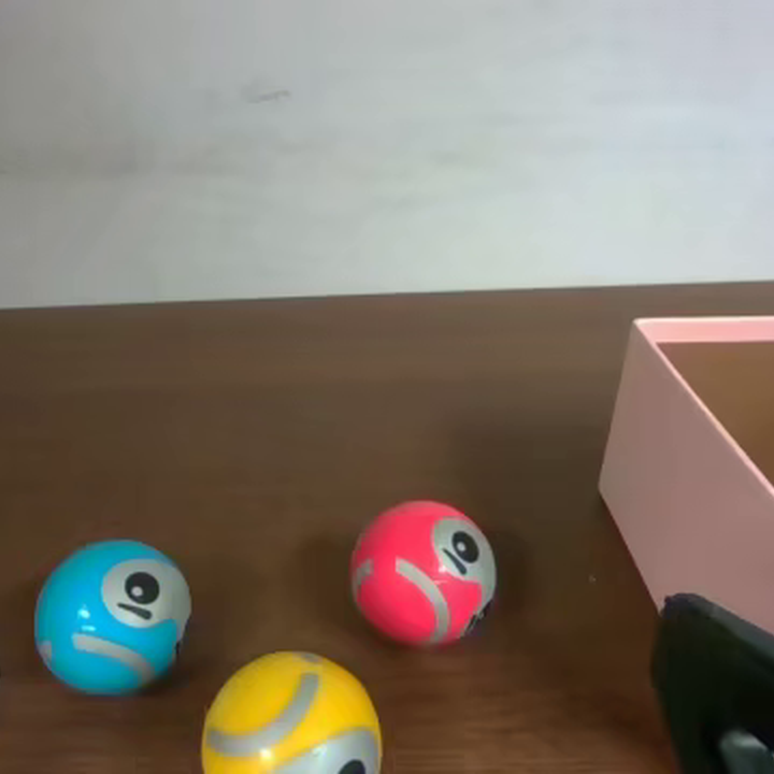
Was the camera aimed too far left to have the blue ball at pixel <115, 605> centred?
No.
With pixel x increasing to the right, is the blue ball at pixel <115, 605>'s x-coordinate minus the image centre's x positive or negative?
Negative.
